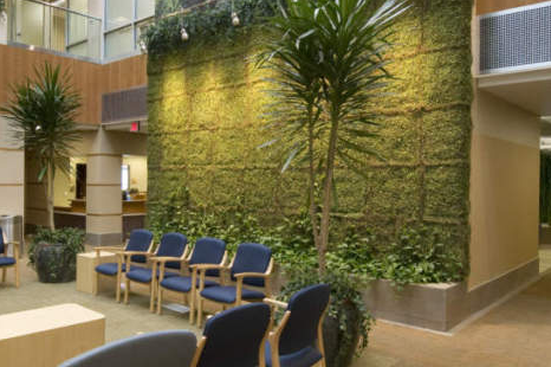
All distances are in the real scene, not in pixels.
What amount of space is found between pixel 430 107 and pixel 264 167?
228 centimetres

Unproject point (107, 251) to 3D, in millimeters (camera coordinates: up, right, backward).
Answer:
(-863, -2152, -6442)

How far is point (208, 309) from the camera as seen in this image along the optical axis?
5703 millimetres

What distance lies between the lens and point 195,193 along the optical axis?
7579 millimetres

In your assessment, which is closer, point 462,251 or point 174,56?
point 462,251

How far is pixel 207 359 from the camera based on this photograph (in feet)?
7.78

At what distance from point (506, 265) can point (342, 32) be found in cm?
425

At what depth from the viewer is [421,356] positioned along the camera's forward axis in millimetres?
4269

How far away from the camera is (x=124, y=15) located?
1026 centimetres

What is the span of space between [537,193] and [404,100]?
3515 millimetres

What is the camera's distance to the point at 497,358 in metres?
4.28

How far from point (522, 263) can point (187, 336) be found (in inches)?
249

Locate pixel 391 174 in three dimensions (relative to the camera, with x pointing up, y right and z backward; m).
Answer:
(0.10, 1.24, -5.69)

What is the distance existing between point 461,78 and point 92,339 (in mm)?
4134

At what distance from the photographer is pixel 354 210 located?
5932 millimetres

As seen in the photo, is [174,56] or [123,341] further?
[174,56]

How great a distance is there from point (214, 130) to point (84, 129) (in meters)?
4.21

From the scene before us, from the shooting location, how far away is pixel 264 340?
8.84 ft

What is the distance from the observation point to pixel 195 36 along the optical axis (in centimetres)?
759

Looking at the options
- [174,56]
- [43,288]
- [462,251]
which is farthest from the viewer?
[174,56]

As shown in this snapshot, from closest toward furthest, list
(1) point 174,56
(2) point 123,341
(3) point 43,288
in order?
(2) point 123,341 → (3) point 43,288 → (1) point 174,56

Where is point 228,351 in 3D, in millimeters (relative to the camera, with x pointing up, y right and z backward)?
(-799, -230, -2464)
